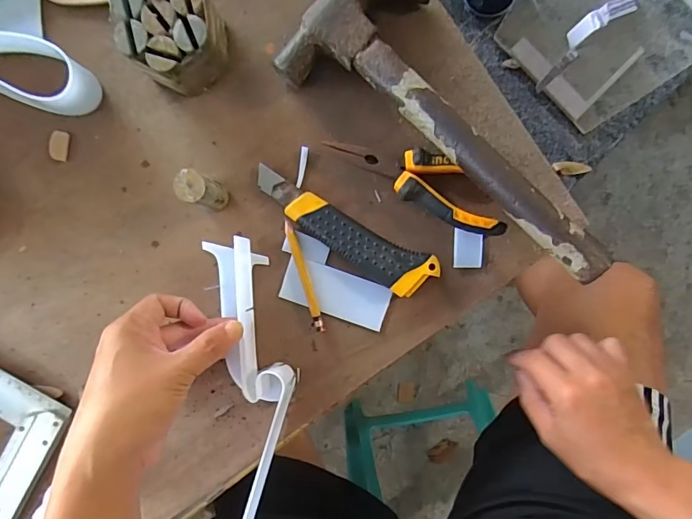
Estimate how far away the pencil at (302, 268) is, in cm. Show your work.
Edges: (286, 218), (321, 331)
Real span across the view ≈ 10.1 cm
Span in the image = √((321 - 286)² + (331 - 218)²) = 118 px
Focal length ≈ 450 px
Depth = focal length · real span / span in the image = 450 · 10.1 / 118 = 38.5 cm
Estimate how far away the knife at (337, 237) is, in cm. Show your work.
Edges: (257, 179), (440, 277)
Real span across the view ≈ 17.3 cm
Span in the image = √((440 - 257)² + (277 - 179)²) = 208 px
Depth = focal length · real span / span in the image = 450 · 17.3 / 208 = 37.4 cm
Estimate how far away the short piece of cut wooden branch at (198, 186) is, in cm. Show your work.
Edges: (174, 178), (227, 205)
Real span across the view ≈ 4.8 cm
Span in the image = √((227 - 174)² + (205 - 178)²) = 59 px
Depth = focal length · real span / span in the image = 450 · 4.8 / 59 = 36.6 cm
